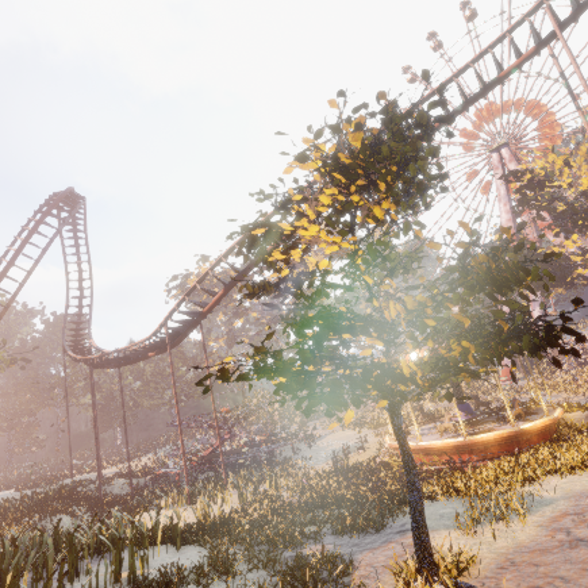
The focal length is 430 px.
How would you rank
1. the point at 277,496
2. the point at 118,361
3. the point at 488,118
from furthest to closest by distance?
1. the point at 488,118
2. the point at 118,361
3. the point at 277,496

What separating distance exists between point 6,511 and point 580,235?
181ft

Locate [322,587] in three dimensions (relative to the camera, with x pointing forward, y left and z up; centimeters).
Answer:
(727, -43, -457)

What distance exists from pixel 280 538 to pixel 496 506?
4.90 m

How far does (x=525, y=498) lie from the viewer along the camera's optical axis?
10.3 metres

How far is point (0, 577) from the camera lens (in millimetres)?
11169

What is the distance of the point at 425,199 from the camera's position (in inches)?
296

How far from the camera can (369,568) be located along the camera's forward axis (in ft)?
27.5

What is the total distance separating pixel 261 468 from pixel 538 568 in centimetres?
2388

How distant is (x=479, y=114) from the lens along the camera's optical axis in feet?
182

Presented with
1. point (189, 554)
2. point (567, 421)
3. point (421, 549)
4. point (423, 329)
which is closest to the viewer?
point (423, 329)

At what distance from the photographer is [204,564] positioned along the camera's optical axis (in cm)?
909

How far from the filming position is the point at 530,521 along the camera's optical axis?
29.7ft

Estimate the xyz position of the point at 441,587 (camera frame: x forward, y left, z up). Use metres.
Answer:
(6.92, -2.17, -4.31)

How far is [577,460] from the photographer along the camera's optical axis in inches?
464

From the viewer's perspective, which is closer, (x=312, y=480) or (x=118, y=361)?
(x=312, y=480)

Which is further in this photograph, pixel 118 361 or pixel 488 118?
pixel 488 118

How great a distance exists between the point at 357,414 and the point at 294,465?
25.8 meters

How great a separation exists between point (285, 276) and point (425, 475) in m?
13.5

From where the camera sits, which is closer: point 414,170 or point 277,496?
point 414,170

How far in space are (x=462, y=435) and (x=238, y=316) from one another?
52.4m

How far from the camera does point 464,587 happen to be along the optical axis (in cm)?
699

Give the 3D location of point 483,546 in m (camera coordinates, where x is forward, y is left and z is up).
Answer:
(8.38, -3.40, -4.51)
